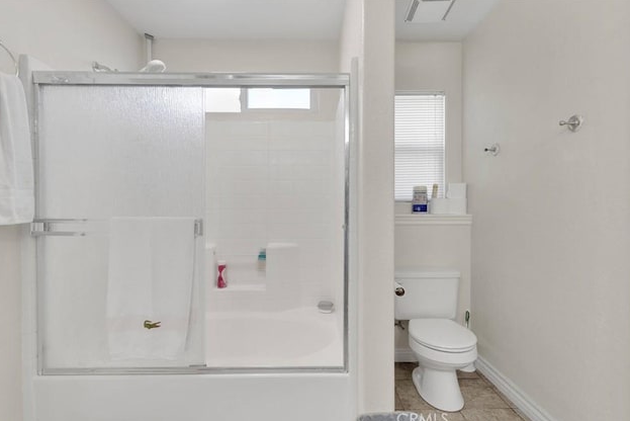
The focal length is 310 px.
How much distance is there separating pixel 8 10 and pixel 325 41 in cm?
184

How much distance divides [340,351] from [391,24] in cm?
155

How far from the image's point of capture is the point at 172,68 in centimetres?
244

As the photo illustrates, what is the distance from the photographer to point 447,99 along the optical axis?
7.97 feet

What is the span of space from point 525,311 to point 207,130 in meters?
2.40

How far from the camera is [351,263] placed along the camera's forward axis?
60.2 inches

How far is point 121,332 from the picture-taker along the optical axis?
4.91 feet

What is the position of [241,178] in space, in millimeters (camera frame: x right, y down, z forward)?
(-563, -242, 2383)

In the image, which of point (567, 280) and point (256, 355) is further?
point (256, 355)

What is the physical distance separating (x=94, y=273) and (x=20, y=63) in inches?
40.1

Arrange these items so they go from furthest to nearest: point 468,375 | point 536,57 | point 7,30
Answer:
1. point 468,375
2. point 536,57
3. point 7,30

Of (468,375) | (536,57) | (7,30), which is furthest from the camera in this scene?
(468,375)

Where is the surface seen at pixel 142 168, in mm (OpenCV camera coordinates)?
(-825, -200, 1492)

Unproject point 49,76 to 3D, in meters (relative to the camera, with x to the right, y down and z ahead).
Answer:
(-1.24, -0.63, 1.46)

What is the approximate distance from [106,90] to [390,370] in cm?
186

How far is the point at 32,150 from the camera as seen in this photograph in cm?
147

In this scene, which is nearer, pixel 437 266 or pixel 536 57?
pixel 536 57

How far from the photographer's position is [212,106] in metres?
2.30

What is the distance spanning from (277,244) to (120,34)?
1.82 m

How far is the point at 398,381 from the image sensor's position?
209 cm

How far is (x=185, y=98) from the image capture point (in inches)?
58.8

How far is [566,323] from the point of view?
1504 millimetres

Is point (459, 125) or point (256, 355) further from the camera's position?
point (459, 125)
